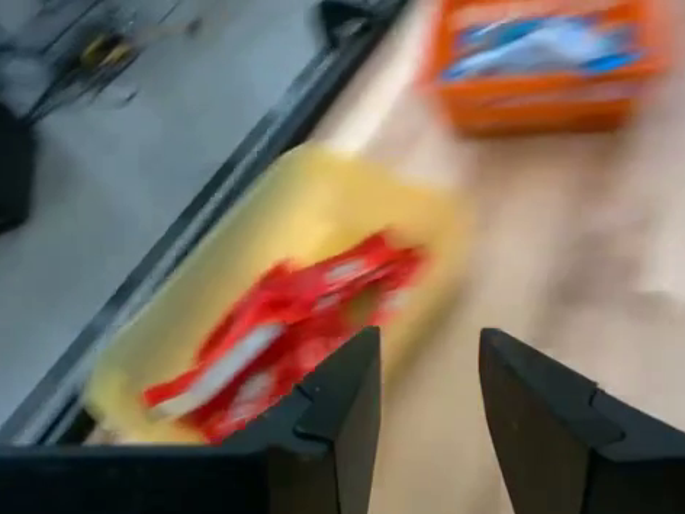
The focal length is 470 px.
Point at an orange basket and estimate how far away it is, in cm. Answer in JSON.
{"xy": [566, 100], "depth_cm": 30.3}
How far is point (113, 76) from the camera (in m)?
2.40
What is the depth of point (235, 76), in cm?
211.8
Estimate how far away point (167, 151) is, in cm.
193.5
